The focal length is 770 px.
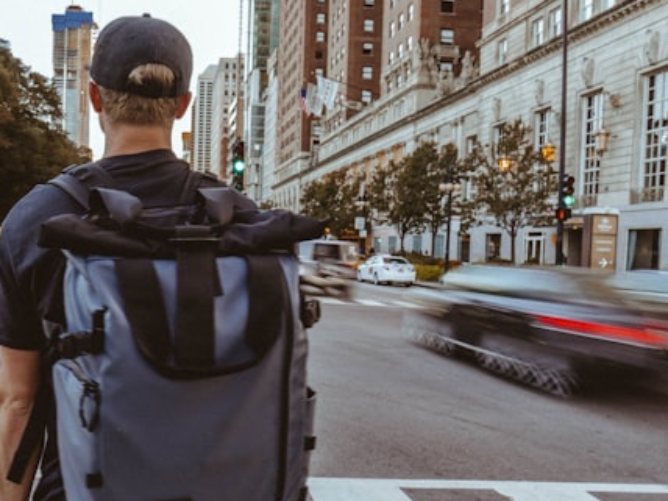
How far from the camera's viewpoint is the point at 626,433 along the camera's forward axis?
26.4 ft

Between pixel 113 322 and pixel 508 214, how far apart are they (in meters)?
42.7

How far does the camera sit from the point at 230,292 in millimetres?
1480

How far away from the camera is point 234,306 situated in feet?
4.85

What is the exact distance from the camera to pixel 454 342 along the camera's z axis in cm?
1264

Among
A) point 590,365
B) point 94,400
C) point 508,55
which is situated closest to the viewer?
point 94,400

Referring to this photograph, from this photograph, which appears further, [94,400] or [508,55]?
[508,55]

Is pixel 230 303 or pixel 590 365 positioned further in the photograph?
pixel 590 365

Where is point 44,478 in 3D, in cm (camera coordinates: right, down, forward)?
(-63, 50, 159)

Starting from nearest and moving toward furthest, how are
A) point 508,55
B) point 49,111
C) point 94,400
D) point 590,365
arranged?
point 94,400 → point 590,365 → point 508,55 → point 49,111

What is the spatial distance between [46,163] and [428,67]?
105 ft

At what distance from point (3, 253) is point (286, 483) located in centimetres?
78

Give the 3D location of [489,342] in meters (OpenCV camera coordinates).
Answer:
(2.12, 1.33, 11.48)

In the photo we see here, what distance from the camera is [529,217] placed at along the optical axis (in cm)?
3998

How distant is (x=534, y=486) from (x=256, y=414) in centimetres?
494

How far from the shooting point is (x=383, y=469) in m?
6.14

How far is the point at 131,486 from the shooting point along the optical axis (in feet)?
4.58

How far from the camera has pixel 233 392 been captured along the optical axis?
1488 millimetres

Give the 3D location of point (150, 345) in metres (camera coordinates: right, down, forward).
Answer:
(-0.34, 0.18, 1.39)

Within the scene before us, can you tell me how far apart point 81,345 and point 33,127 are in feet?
197

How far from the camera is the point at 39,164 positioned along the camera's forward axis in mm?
56474

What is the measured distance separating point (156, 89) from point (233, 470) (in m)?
0.86

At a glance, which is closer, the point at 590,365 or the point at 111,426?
the point at 111,426
